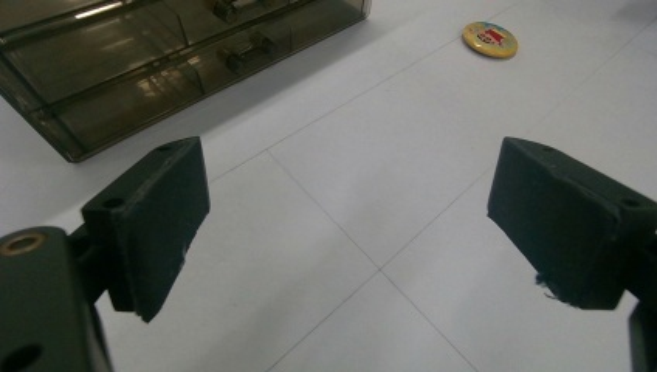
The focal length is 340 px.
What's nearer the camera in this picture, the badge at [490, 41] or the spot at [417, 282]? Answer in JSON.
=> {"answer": "spot at [417, 282]"}
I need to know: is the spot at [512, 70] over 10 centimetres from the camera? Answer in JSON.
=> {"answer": true}
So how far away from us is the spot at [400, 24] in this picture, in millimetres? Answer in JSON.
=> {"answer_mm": 271}
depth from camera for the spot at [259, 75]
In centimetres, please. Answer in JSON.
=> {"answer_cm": 22.7}
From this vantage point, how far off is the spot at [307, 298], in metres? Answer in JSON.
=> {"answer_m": 0.149}
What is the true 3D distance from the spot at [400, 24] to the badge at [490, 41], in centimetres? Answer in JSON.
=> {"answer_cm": 7.0}
